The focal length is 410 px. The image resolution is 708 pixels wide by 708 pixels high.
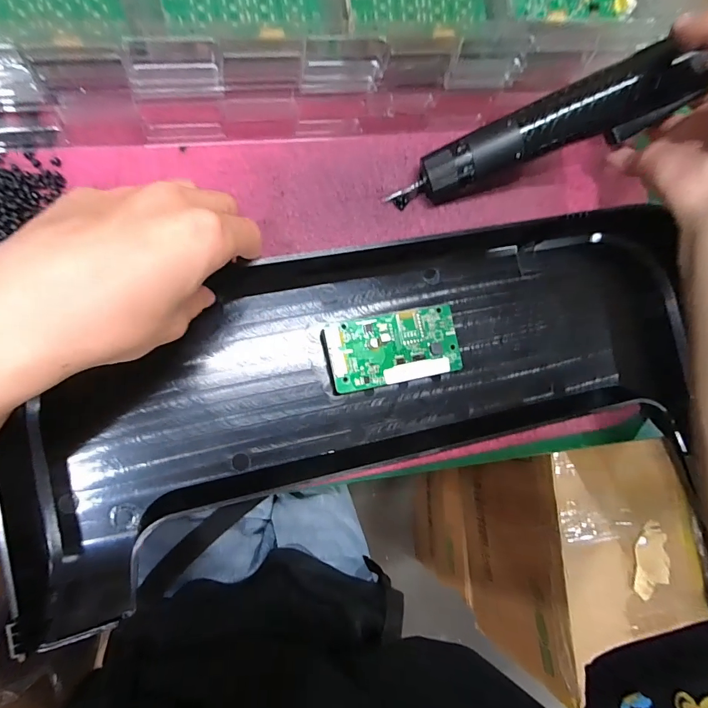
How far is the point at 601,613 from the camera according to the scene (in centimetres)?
59.8

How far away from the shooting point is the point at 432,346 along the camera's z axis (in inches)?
11.64

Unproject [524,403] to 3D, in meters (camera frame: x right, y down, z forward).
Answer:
(0.126, 0.039, 0.318)

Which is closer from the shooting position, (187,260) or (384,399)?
(187,260)

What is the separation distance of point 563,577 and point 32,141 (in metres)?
0.757

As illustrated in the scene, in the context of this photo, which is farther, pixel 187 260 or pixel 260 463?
pixel 260 463

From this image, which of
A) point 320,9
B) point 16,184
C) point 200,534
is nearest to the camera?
point 16,184

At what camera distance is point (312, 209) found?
299mm

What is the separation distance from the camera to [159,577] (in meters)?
0.363

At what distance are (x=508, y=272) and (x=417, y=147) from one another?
0.118 meters

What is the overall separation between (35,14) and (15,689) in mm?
966

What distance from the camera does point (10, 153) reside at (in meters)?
0.248

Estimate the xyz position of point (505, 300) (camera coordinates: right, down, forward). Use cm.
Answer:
(11.3, -3.9, 32.5)

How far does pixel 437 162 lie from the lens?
300mm

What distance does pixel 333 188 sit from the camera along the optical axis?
11.99 inches

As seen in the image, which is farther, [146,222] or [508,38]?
[508,38]

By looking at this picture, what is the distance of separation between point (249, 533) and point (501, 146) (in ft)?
1.346

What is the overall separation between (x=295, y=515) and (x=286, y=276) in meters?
0.277

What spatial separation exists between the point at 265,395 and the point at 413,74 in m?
0.243

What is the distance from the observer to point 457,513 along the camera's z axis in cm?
85.4

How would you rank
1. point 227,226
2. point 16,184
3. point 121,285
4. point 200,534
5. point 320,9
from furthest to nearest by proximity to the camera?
point 200,534 > point 320,9 > point 16,184 > point 227,226 > point 121,285

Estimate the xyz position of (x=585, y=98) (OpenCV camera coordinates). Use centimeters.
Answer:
(14.2, -15.8, 28.1)

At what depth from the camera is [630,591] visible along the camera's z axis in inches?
24.67
